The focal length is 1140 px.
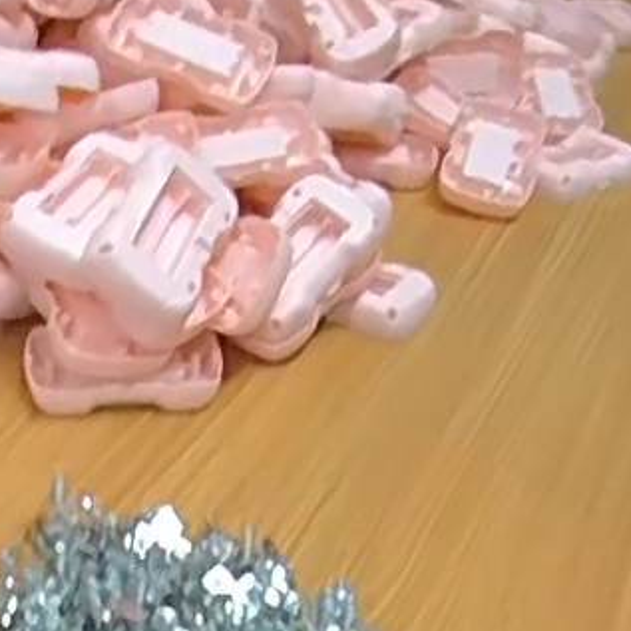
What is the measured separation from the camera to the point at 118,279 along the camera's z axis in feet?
1.56

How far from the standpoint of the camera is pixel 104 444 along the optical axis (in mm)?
498

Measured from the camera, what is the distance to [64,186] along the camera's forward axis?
520 mm

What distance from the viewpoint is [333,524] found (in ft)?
1.51

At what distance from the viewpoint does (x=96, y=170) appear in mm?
536

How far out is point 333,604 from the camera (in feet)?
1.37

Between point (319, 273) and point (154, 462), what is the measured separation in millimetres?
130

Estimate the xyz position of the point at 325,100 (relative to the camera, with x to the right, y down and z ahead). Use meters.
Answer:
(0.005, -0.133, 0.723)

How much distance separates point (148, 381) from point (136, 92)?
17.0cm

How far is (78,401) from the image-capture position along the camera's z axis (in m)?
0.51

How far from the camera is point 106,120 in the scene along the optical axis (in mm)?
591

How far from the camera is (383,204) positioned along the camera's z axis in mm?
591

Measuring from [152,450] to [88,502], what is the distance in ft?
0.14

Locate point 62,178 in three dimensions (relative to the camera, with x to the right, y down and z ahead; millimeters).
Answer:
(-117, -64, 524)

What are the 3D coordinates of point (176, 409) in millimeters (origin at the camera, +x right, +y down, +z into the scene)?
(-64, 43, 521)
